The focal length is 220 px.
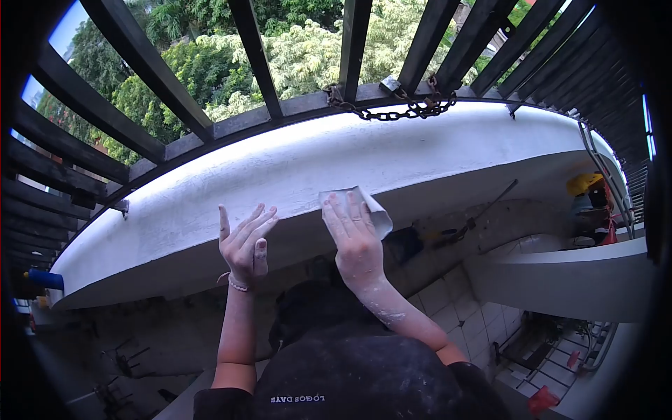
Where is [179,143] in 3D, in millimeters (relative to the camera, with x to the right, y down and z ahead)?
(-268, -116, 292)

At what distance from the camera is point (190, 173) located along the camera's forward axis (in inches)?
15.18

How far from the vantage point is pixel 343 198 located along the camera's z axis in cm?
36.4

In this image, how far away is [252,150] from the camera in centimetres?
39.6

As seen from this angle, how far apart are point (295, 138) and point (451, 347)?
0.502 meters

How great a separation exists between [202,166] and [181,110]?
0.207 meters

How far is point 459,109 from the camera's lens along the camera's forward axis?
433 mm

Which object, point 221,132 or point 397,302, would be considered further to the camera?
point 397,302

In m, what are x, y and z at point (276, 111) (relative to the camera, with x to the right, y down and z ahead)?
(-0.082, -0.143, 0.282)

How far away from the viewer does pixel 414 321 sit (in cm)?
31.7

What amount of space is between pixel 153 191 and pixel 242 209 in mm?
265

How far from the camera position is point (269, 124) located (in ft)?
1.016

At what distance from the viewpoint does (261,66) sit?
0.193 m

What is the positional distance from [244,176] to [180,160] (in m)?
0.130

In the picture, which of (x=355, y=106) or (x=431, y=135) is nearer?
(x=355, y=106)

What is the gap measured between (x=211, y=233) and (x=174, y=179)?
17.3 cm

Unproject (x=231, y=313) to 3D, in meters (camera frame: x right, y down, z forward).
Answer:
(-0.189, 0.192, 0.332)

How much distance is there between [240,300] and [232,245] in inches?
4.47

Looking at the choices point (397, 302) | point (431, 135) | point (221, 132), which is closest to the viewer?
point (221, 132)

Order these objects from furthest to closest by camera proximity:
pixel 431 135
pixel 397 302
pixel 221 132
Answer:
pixel 431 135 → pixel 397 302 → pixel 221 132

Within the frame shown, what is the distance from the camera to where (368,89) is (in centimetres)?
32.1

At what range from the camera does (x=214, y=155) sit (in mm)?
395
